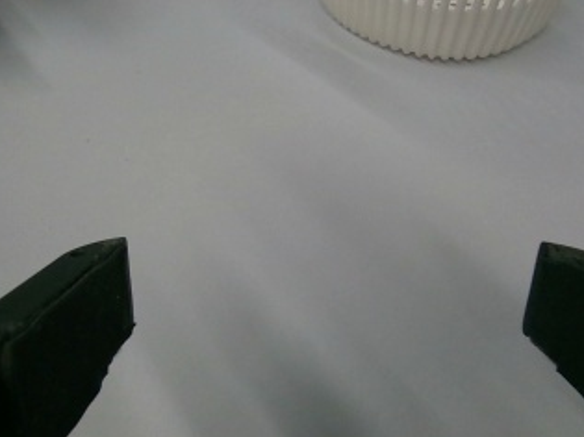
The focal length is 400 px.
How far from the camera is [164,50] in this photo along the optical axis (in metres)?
0.260

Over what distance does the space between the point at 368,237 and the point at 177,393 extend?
9.4cm

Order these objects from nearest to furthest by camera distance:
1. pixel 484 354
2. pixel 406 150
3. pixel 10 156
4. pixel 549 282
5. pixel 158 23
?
pixel 549 282 < pixel 484 354 < pixel 406 150 < pixel 10 156 < pixel 158 23

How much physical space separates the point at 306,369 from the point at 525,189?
12.2 cm

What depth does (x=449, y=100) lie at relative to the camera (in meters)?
0.212

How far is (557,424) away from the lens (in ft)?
0.412

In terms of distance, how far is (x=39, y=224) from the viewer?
18.6 cm

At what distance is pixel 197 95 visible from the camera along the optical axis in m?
0.231

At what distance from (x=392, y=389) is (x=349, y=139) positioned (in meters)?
0.117

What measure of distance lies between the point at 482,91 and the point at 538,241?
0.305 feet

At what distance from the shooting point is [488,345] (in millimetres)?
141

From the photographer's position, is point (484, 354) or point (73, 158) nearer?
point (484, 354)

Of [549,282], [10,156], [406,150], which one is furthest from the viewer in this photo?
[10,156]

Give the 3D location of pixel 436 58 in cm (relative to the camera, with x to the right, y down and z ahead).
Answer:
(8.3, -9.3, 23.3)

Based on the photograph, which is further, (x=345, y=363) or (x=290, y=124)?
(x=290, y=124)

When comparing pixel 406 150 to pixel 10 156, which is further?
pixel 10 156

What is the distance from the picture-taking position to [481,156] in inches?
7.45

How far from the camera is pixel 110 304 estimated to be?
0.080 m

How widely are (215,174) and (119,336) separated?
0.121 m

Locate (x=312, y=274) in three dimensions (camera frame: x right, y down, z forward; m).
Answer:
(0.008, 0.023, 0.161)

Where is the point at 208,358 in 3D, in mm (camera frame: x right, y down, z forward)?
(-30, 51, 145)

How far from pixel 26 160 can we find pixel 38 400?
0.193 metres

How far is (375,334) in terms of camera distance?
14.6 centimetres
